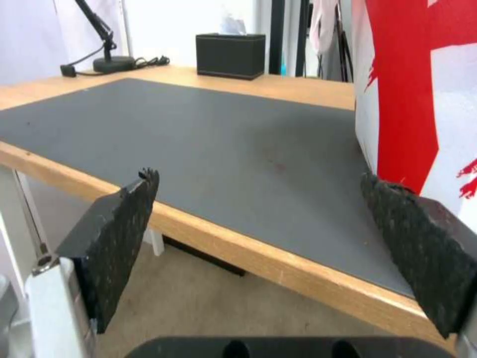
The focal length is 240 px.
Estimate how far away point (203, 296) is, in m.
1.127
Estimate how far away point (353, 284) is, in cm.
21.1
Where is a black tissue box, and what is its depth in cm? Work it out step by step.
Position in the image: (236, 56)
Edge pixels: (196, 55), (264, 57)
Apparent size = sqrt((264 - 196)**2 + (57 - 55)**2) = 68 px
Physical size ~ 22.5 cm
Distance from the camera = focal length * physical size / apparent size = 240 * 22.5 / 68 = 79.4 cm
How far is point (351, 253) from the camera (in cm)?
22.9
